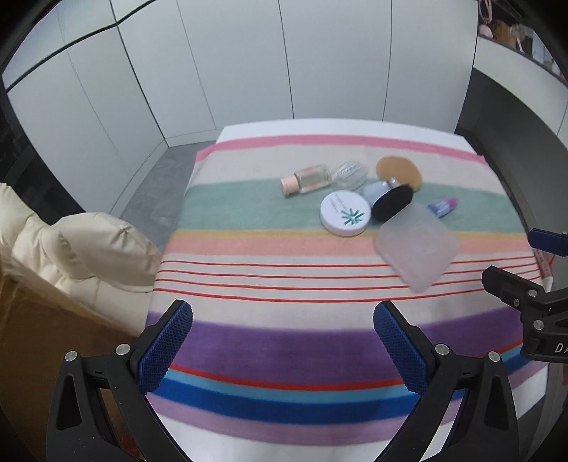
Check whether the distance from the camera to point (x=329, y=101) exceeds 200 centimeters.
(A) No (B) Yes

A

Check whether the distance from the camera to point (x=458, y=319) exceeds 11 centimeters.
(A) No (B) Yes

B

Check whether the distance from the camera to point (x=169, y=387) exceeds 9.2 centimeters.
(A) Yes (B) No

A

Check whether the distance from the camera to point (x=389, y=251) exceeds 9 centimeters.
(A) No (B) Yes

B

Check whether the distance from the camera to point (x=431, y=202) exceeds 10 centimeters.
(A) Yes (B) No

A

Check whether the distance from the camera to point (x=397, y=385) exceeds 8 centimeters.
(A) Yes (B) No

A

